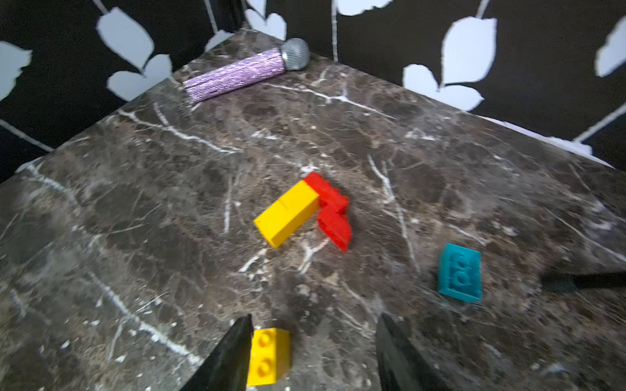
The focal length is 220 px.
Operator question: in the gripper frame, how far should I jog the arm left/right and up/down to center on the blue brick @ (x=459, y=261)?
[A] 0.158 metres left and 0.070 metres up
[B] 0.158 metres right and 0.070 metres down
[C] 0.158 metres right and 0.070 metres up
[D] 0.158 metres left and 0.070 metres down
[B] 0.158 metres right and 0.070 metres down

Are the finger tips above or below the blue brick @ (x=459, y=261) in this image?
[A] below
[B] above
[A] below

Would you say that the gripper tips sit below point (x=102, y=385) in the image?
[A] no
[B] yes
[A] no

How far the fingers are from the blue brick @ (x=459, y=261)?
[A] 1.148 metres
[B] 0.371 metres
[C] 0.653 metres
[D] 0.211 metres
[D] 0.211 metres

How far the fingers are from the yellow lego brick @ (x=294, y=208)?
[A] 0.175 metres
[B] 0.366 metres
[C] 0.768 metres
[A] 0.175 metres

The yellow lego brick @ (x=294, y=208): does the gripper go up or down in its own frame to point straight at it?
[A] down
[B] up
[A] down

